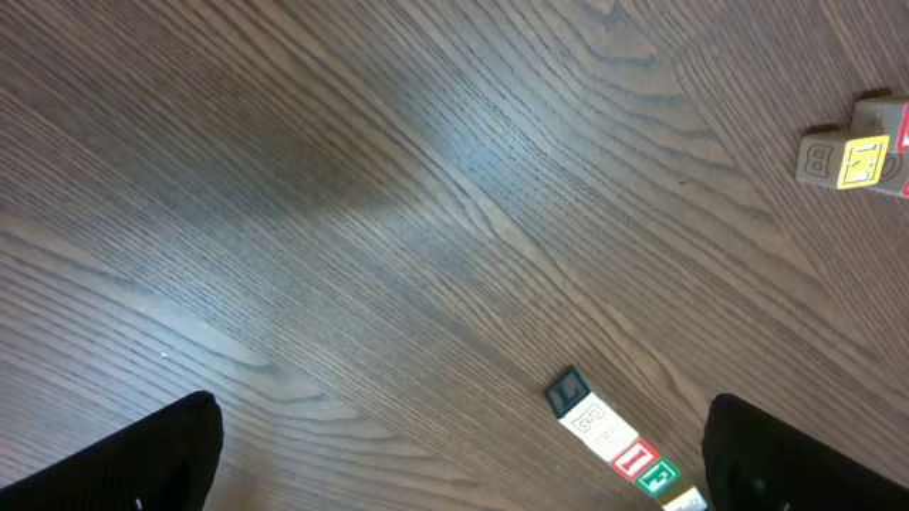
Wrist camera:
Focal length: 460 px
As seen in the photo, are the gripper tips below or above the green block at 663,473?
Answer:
above
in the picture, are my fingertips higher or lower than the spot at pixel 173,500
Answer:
higher
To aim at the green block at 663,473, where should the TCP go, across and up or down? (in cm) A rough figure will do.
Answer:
right 15cm / down 22cm
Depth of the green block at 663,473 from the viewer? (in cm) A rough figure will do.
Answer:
approximately 34cm
